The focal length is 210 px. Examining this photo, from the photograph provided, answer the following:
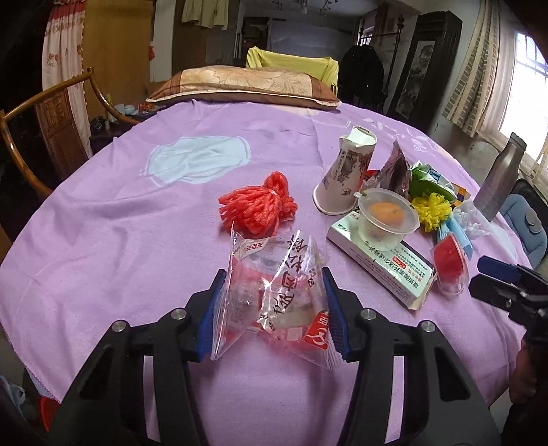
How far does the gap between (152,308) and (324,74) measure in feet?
4.639

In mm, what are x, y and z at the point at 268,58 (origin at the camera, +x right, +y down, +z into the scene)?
(-38, -974, 1001)

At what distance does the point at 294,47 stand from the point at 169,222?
5.252 meters

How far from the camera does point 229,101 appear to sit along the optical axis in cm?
53.5

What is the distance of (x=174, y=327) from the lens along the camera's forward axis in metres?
0.066

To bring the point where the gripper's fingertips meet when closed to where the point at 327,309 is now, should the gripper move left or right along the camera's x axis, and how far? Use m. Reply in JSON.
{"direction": "right", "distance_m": 0.028}

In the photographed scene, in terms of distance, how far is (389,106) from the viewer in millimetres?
1798

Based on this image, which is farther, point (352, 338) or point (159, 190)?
point (159, 190)

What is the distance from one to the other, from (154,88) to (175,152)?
7.594ft

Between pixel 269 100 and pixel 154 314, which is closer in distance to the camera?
pixel 154 314

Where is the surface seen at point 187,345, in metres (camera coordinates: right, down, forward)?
(-0.031, 0.044, 0.061)

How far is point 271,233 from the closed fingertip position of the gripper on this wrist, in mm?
49

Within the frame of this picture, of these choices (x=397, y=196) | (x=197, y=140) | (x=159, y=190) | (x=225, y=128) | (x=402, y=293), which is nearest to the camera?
(x=402, y=293)

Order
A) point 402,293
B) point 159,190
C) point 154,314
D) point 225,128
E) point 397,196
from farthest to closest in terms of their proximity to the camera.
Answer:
1. point 225,128
2. point 159,190
3. point 397,196
4. point 402,293
5. point 154,314

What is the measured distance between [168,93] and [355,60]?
229.1 centimetres

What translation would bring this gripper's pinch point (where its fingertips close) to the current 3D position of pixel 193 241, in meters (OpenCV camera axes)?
(-0.069, -0.017, 0.040)

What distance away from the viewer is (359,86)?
1.937 m

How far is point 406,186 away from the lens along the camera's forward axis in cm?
17.8

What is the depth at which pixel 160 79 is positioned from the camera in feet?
5.847

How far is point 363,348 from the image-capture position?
61 millimetres

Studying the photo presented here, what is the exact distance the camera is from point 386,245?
0.523ft

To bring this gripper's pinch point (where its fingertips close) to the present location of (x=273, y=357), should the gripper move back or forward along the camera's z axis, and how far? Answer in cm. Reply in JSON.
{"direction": "back", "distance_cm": 2.0}

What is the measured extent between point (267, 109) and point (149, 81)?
2314 millimetres

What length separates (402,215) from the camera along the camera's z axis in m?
0.153

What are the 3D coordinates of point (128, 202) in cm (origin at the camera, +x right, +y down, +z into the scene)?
(-15.6, -2.0, 18.6)

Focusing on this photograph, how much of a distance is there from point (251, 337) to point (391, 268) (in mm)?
120

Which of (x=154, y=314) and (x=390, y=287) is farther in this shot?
(x=390, y=287)
